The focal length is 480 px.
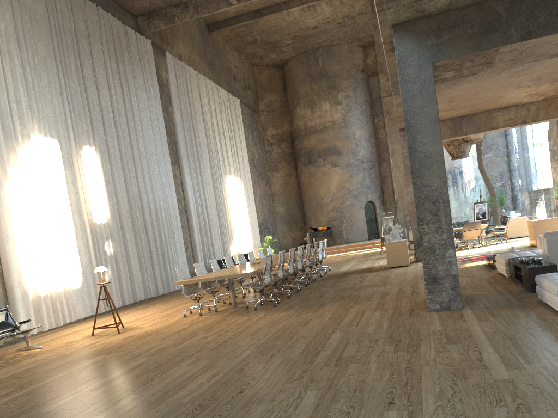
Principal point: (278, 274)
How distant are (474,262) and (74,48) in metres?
11.7

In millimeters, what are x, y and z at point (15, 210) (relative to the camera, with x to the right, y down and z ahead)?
(-5511, -1315, 10017)

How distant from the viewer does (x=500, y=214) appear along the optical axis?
1911 cm

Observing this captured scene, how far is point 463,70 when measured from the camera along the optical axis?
266 inches

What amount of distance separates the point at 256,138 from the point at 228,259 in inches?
660

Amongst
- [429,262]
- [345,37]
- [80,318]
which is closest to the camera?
[429,262]

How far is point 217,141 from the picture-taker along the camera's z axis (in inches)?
834

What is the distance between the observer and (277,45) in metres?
26.0

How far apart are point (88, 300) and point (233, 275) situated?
4937 mm

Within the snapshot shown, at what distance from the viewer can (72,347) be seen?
812 centimetres

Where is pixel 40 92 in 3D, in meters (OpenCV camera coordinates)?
(-5.56, -4.23, 11.18)

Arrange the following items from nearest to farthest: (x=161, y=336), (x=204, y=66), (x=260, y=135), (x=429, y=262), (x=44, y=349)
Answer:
(x=429, y=262), (x=161, y=336), (x=44, y=349), (x=204, y=66), (x=260, y=135)

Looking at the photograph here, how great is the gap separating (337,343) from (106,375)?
109 inches

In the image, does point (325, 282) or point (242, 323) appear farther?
point (325, 282)

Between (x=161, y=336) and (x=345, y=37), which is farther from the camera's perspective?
(x=345, y=37)

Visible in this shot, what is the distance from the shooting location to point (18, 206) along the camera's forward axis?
401 inches

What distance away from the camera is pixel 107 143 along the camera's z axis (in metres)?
13.5

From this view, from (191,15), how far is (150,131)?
4005 mm

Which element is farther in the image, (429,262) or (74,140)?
(74,140)

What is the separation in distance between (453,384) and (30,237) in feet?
31.2

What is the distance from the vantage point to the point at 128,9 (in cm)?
1558

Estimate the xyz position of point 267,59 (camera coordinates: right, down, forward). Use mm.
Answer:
(-645, -12407, 27649)

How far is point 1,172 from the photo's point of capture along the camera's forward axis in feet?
32.2
